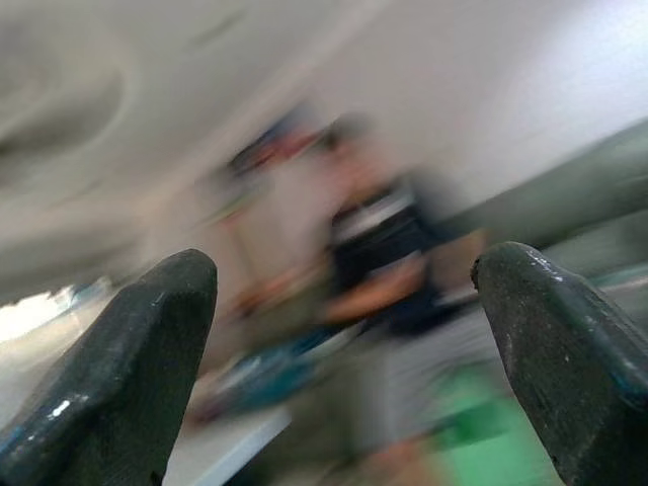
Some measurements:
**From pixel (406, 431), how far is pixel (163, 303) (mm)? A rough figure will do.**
895 millimetres

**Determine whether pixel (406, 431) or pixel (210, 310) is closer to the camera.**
pixel (210, 310)

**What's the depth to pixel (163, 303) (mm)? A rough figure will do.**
70 millimetres

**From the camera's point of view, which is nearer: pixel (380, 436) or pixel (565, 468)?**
pixel (565, 468)

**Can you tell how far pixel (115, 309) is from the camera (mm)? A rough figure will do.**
66 millimetres

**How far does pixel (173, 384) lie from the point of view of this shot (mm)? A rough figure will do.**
74 millimetres

